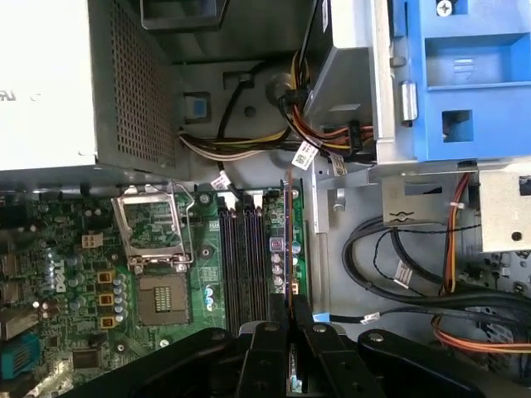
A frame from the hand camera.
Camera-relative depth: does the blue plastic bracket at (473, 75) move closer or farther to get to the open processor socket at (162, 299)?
farther

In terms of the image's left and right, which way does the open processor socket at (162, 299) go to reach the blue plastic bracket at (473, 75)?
right

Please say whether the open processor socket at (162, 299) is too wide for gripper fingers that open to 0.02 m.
yes

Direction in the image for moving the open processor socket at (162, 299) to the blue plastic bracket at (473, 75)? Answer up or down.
up

